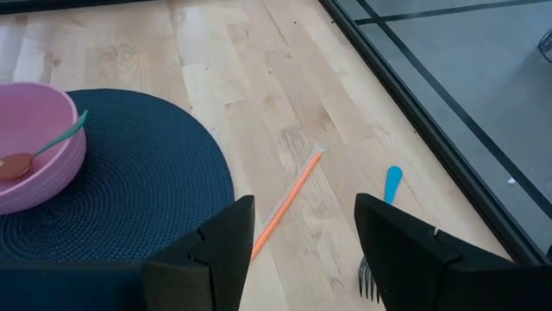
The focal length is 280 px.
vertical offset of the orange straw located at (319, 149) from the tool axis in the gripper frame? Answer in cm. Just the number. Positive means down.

6.5

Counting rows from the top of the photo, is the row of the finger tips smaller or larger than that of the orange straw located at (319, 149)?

larger

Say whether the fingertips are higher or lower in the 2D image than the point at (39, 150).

lower

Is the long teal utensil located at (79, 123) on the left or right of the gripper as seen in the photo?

left

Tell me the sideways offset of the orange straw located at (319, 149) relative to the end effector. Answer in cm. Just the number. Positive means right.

4.5

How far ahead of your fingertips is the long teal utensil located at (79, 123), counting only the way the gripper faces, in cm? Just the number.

17.7

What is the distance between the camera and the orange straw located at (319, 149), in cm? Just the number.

37.1

